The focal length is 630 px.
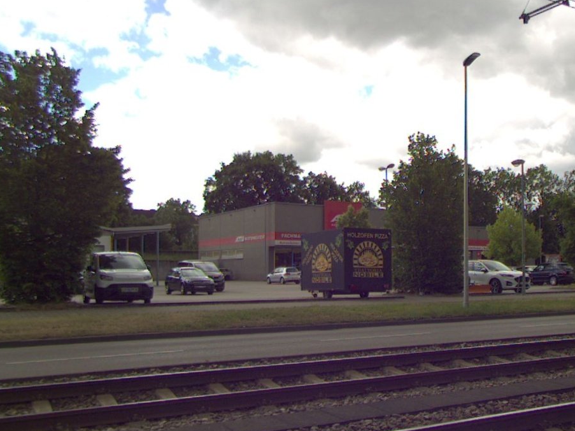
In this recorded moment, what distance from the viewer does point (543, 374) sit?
24.1 feet

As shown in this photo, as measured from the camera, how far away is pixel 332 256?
972 inches

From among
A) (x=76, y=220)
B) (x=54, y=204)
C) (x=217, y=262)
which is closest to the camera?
(x=54, y=204)

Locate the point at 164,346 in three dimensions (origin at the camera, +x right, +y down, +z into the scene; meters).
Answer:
(-2.32, 2.41, 12.01)

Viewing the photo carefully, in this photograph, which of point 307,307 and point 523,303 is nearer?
point 307,307

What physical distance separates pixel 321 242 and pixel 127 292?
849 centimetres

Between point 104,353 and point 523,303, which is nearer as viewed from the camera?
point 104,353

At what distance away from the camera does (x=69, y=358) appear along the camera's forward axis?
35.2ft

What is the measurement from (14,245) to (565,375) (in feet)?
61.8

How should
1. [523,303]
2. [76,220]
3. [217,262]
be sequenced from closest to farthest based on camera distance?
[76,220] < [523,303] < [217,262]

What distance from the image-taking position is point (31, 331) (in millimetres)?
14196

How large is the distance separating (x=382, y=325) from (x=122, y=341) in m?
6.53

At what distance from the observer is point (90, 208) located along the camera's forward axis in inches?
778

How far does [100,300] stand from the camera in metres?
20.0

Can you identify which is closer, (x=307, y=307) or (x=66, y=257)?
(x=307, y=307)

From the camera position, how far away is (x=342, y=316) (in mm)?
17580

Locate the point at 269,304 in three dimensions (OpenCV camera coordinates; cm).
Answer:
(-51, 260, 1892)

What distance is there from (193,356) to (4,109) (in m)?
12.8

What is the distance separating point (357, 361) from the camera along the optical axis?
8765 mm

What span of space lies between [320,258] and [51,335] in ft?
43.8

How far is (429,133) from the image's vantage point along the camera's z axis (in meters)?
29.4

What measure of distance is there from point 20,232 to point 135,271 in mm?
3608

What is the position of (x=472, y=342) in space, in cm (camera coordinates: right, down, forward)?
(321, 211, 1059)
